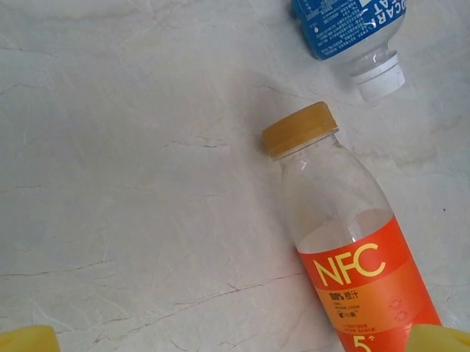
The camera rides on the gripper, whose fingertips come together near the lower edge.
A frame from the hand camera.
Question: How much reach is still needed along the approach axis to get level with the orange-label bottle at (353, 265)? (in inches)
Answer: 3.2 inches.

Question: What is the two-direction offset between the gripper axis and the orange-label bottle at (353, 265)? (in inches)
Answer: Move 2.5 inches to the right and 1.3 inches down.

